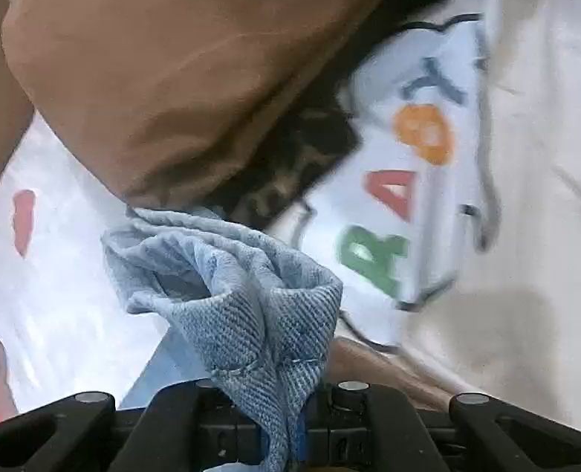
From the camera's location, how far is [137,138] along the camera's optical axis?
0.996 ft

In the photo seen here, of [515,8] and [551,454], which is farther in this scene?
[515,8]

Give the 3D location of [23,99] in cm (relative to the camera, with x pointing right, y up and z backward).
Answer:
(-30.4, 15.4, -56.4)

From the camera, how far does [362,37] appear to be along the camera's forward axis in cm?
29.8

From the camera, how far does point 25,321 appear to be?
501mm

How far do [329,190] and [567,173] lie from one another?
0.421ft

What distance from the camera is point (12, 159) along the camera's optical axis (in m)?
0.596

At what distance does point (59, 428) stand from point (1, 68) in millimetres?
564

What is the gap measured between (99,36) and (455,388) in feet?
0.921

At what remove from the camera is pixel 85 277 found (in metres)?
0.445

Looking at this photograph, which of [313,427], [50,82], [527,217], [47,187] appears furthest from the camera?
[47,187]

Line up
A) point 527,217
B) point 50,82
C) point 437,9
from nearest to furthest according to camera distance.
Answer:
point 527,217 → point 437,9 → point 50,82

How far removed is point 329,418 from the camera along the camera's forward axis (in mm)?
103

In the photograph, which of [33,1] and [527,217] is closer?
[527,217]

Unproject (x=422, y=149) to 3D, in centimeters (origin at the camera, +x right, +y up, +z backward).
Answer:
(6.8, 4.5, -27.6)

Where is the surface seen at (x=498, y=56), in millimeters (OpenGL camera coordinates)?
(102, 88, -249)

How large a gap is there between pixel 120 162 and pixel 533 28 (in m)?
0.238

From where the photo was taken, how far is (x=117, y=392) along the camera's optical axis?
0.389 metres

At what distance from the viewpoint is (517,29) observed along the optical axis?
247mm

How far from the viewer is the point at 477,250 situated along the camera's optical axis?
0.813 feet

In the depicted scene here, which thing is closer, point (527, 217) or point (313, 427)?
point (313, 427)

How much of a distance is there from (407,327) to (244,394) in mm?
174

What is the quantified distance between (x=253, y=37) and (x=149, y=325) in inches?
8.43
